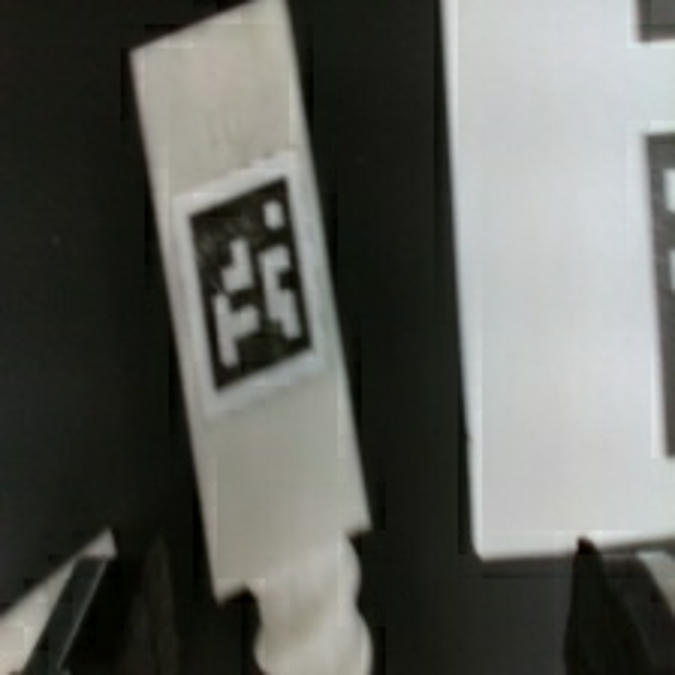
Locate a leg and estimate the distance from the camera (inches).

x=257, y=302, 4 inches

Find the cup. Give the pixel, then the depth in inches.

This photo doesn't show any cup.

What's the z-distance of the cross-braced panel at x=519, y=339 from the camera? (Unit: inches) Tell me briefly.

I can't spot any cross-braced panel.

